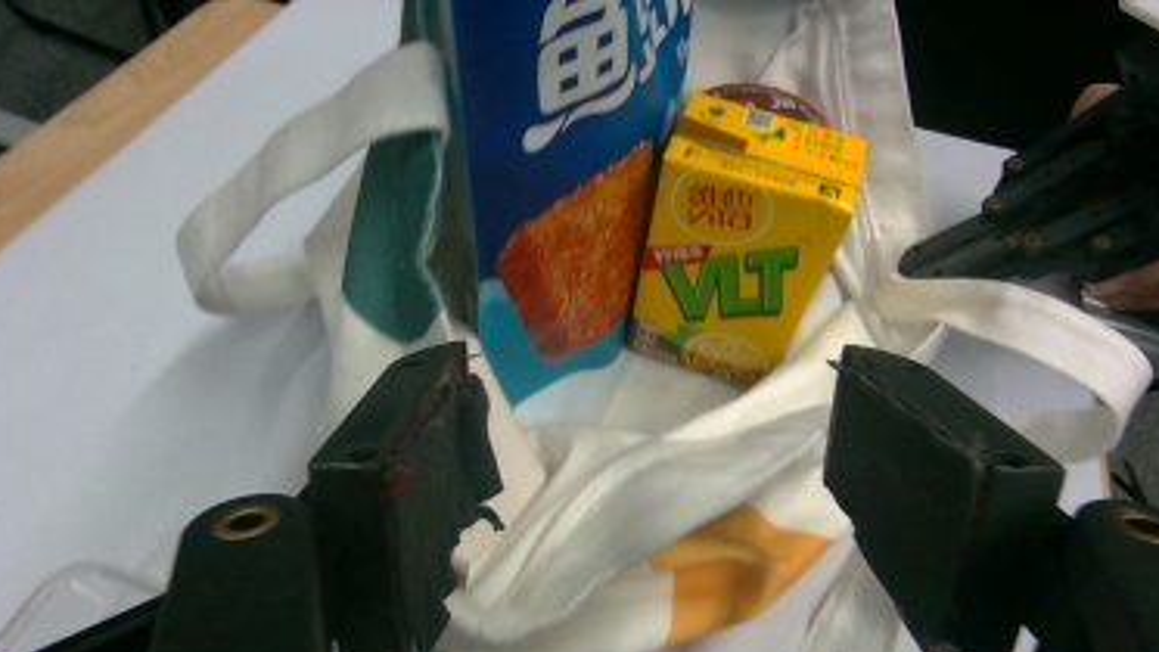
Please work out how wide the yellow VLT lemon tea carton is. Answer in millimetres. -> 62 mm
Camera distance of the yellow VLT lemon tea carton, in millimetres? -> 229 mm
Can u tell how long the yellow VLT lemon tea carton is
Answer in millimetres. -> 107 mm
